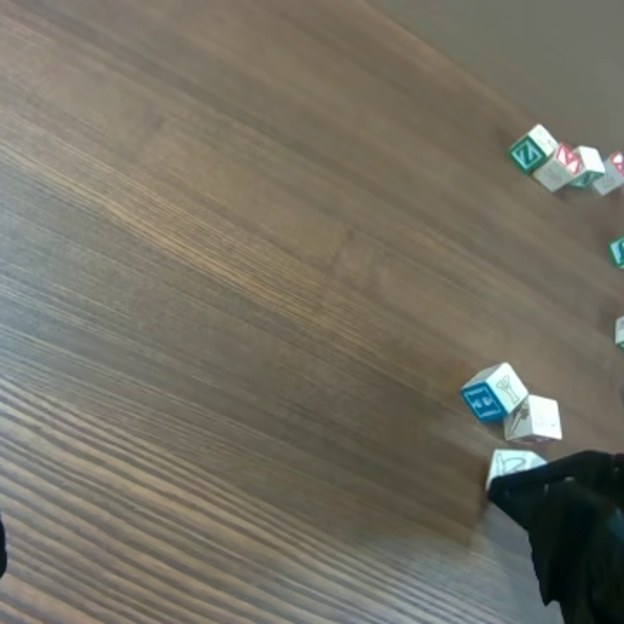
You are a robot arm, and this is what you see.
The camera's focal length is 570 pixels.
Operator: What's the distance from my viewpoint to the blue-edged cube seen at [493, 392] in metres? No need to be exact.
Robot: 0.40m
Operator: Can the hand, opened 0.07m, get around the blue-edged cube seen at [493, 392]? Reply YES or NO.
Robot: YES
